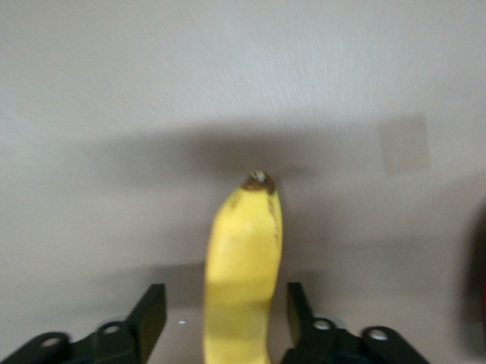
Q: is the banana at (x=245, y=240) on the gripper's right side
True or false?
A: True.
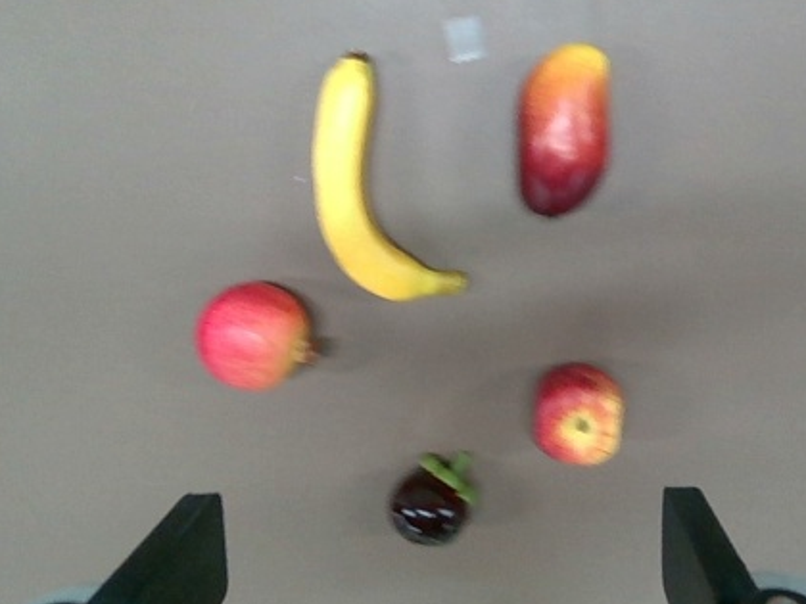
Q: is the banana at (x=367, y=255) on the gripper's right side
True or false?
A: False.
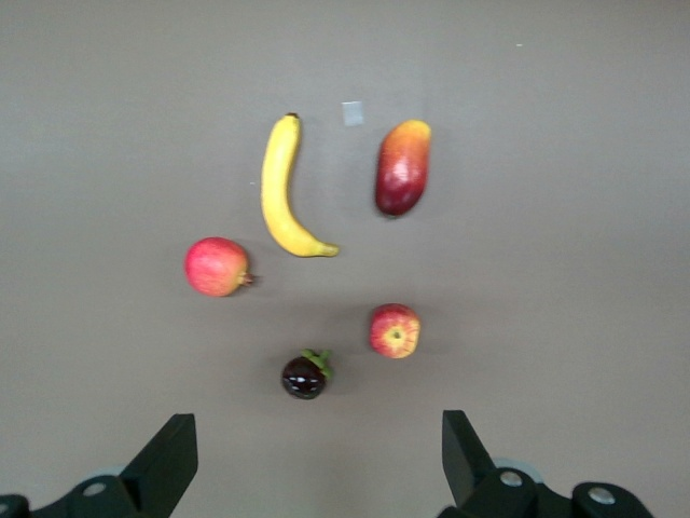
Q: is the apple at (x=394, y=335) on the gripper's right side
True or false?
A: True.
